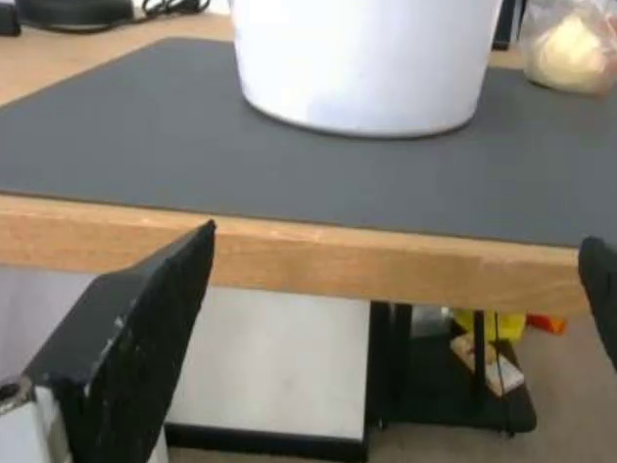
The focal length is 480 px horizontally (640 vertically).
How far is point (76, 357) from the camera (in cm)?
8.2
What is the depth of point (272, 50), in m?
0.314
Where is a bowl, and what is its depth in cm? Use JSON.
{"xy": [364, 36], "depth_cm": 29.3}
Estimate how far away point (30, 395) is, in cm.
7.6
